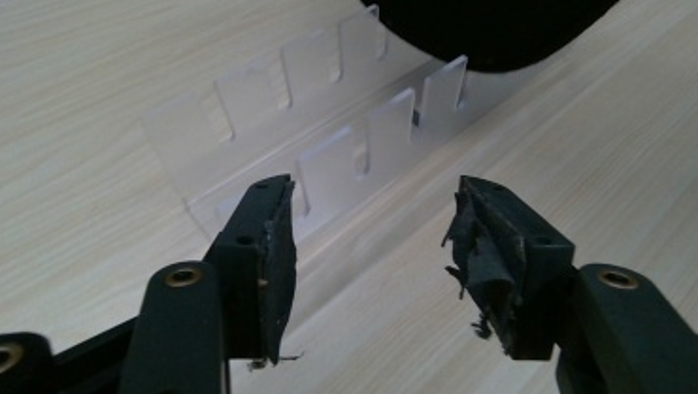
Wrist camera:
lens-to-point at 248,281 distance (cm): 7.6
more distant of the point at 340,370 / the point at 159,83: point at 159,83
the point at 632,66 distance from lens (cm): 33.4
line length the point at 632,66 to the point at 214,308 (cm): 39.0
